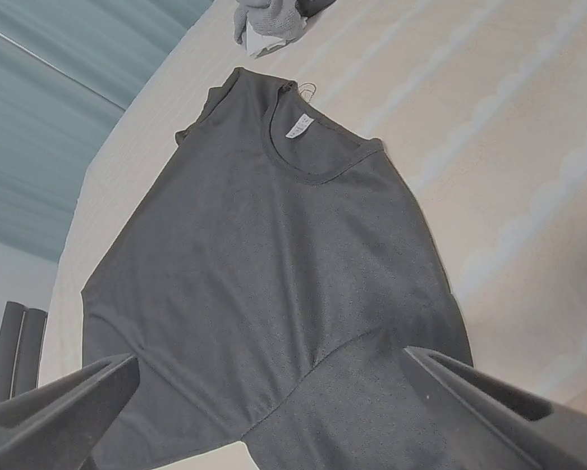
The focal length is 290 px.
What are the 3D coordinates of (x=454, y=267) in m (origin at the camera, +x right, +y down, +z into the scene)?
(0.101, 0.021, 0.171)

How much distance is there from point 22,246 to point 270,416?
9.164ft

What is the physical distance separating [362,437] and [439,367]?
0.12 meters

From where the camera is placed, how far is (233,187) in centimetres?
33.1

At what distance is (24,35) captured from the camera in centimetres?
88.7

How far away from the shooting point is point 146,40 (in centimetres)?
119.8

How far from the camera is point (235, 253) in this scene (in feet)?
0.95

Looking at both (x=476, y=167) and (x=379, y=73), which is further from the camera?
(x=379, y=73)

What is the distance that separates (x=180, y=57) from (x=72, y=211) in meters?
1.66

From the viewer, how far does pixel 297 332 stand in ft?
0.71

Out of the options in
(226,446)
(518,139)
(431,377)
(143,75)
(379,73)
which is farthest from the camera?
(143,75)

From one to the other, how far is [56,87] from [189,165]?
5.038 feet

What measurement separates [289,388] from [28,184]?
2.28 m

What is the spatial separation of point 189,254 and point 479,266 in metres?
0.30

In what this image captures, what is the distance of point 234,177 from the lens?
1.107 feet

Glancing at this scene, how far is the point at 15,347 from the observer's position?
1.41 metres

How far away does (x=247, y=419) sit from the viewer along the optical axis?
0.21 metres

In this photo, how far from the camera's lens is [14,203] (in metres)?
1.55

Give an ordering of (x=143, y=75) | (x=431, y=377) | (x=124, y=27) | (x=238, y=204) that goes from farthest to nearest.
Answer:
1. (x=143, y=75)
2. (x=124, y=27)
3. (x=238, y=204)
4. (x=431, y=377)

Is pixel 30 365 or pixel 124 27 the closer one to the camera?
pixel 124 27

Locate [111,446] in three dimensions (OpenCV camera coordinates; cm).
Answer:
(-24.1, 30.0, 30.6)

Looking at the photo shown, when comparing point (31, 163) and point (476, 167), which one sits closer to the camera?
point (476, 167)

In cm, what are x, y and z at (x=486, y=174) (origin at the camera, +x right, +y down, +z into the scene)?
(13.0, -3.8, 17.4)
